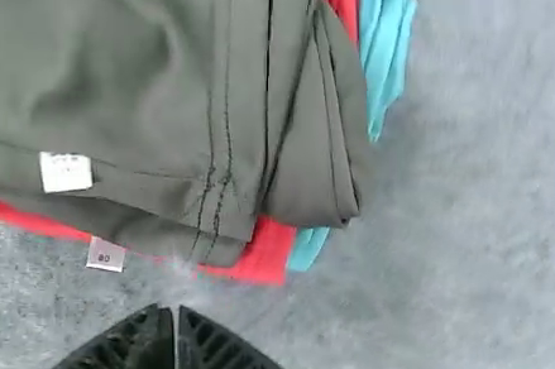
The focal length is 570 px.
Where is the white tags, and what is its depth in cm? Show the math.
Location: (66, 172)
Endpoints: (41, 172), (91, 172)
Apparent size = 91 - 41 = 50 px
Physical size: about 1.6 cm
Distance = focal length * physical size / apparent size = 570 * 1.6 / 50 = 18.2 cm
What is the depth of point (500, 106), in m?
0.331
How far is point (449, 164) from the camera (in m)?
0.328
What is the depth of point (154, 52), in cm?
18.7
